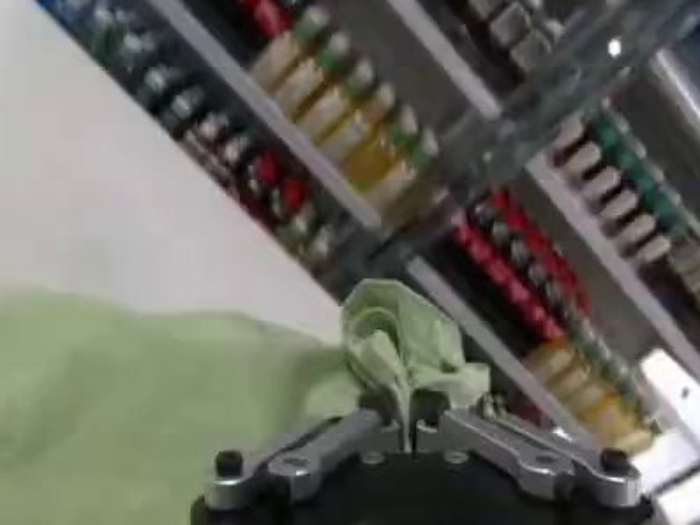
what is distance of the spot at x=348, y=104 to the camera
roughly 125.0 cm

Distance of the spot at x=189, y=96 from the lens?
roughly 132.3 cm

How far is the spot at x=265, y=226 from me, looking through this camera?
roughly 131.9 cm

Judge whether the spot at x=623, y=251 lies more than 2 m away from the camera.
no

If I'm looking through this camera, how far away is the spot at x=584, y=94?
roughly 111.3 cm

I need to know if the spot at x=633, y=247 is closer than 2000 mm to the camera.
yes

